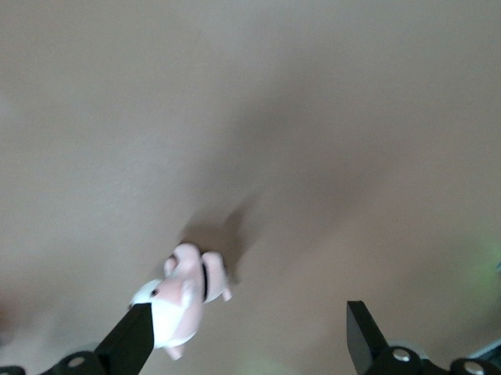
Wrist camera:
Ignoring sideways offset, the small pale pink-and-white puppy plush is ahead of the fingertips along the gripper's axis by 15 inches.
To reach the small pale pink-and-white puppy plush, the hand has to go left.
